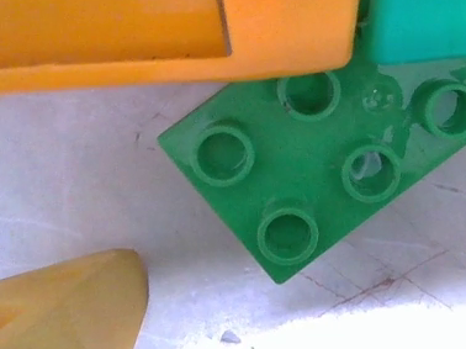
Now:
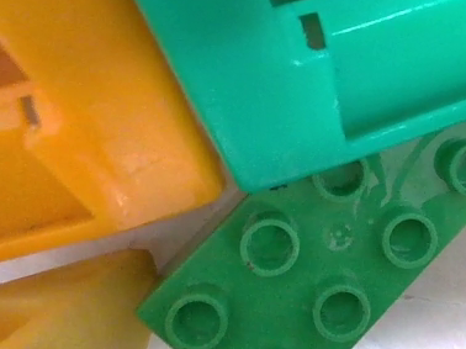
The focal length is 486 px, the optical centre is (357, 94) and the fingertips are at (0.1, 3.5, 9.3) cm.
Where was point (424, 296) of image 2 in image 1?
out of view
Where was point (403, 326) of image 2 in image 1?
[443, 216]
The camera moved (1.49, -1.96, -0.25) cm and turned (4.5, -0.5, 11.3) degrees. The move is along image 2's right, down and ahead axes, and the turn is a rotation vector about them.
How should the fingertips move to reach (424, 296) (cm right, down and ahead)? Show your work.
Same point in image 1: out of view, so can't triangulate
Depth by eye ≈ 10.3 cm
Right of the camera = (x - centre x) · depth / focal length = (424 - 357) · 10.3 / 486 = 1.4 cm
Down from the camera = (y - centre y) · depth / focal length = (296 - 94) · 10.3 / 486 = 4.3 cm
Offset = (right, down, depth) - fingertips = (1.4, 4.3, 10.3) - (0.1, 3.5, 9.3) = (1.3, 0.8, 1.0) cm
Between the fingers? maybe
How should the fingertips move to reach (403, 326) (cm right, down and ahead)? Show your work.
Same point in image 1: (443, 216)
Lens distortion: small
With the camera's turn undone = (443, 216) rotated by (-4.5, 0.5, -11.3) degrees = (476, 237)
Disparity in y = 237 - 326 = -89 px
Pixels from centre = 237 - 94 = 143 px
Depth = (focal length · move down - pixels from centre · move ahead) / disparity = (486 · (-1.96) - 143 · (-0.25)) / (-89) = (-952.56 - (-35.75)) / (-89) = -916.81 / (-89) = 10.3 cm
Right of the camera = (x - centre x) · depth / focal length = (403 - 357) · 10.3 / 486 = 1.0 cm
Down from the camera = (y - centre y) · depth / focal length = (326 - 94) · 10.3 / 486 = 4.9 cm
Offset = (right, down, depth) - fingertips = (1.0, 4.9, 10.3) - (0.1, 3.5, 9.3) = (0.9, 1.4, 1.0) cm
Between the fingers? maybe
